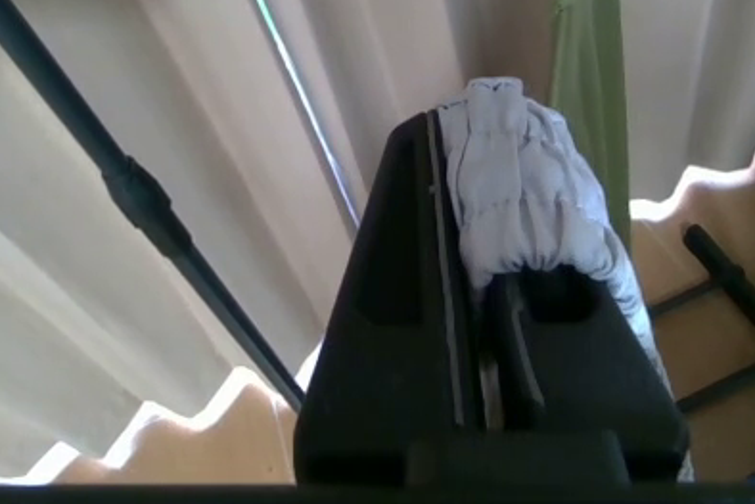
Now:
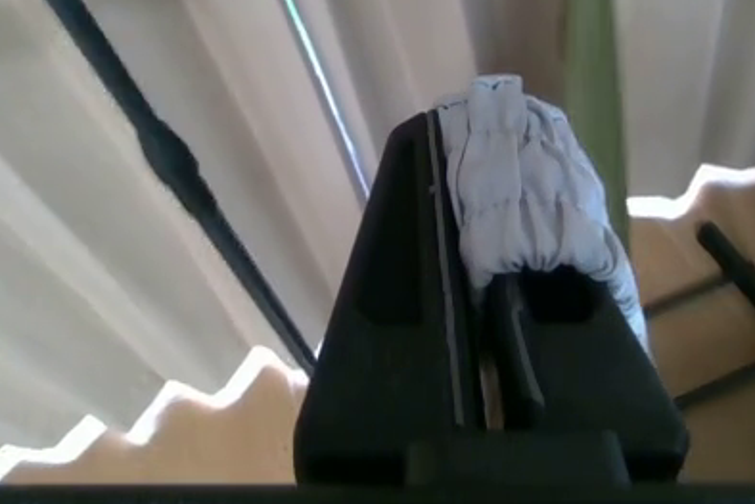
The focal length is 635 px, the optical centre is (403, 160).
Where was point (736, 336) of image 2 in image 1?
[725, 341]
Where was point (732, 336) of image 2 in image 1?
[721, 341]
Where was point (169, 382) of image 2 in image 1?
[146, 403]
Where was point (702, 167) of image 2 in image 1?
[688, 169]
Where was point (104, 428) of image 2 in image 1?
[76, 454]
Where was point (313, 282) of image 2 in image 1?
[294, 300]
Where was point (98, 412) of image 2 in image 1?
[70, 438]
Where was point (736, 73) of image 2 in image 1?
[723, 75]
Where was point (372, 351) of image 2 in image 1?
on the gripper
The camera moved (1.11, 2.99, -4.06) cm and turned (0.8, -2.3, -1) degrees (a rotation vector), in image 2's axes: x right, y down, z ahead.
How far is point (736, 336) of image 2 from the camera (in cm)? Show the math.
In image 1: (725, 341)
Lens distortion: small
Without the rotation = (725, 341) rotated by (-0.8, 2.3, 1) degrees = (756, 361)
Shift in y = 361 - 336 = 25 px
Pixels from centre = 361 - 160 = 201 px
Depth = (focal length · move down - pixels from centre · move ahead) / shift = (635 · 2.99 - 201 · (-4.06)) / 25 = (1898.65 - (-816.06)) / 25 = 2714.71 / 25 = 108.6 cm
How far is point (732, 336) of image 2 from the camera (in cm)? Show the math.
In image 1: (721, 341)
Lens distortion: small
Without the rotation = (721, 341) rotated by (-0.8, 2.3, 1) degrees = (752, 360)
Shift in y = 360 - 336 = 24 px
Pixels from centre = 360 - 160 = 200 px
Depth = (focal length · move down - pixels from centre · move ahead) / shift = (635 · 2.99 - 200 · (-4.06)) / 24 = (1898.65 - (-812)) / 24 = 2710.65 / 24 = 112.9 cm
